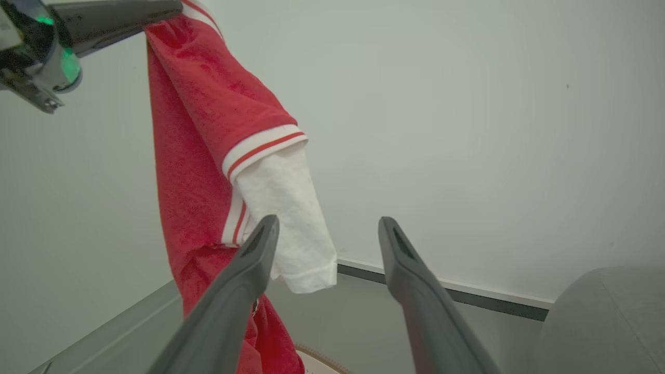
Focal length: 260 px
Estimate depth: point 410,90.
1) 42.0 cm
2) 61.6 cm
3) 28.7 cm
2) 61.6 cm
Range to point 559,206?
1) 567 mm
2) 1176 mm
1) 567 mm
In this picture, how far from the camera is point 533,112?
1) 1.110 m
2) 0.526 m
2) 0.526 m
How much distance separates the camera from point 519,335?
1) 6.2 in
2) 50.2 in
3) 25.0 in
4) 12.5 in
3) 25.0 in
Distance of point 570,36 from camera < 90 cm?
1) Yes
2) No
1) Yes
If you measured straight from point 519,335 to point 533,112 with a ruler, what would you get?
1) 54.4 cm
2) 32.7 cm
1) 54.4 cm
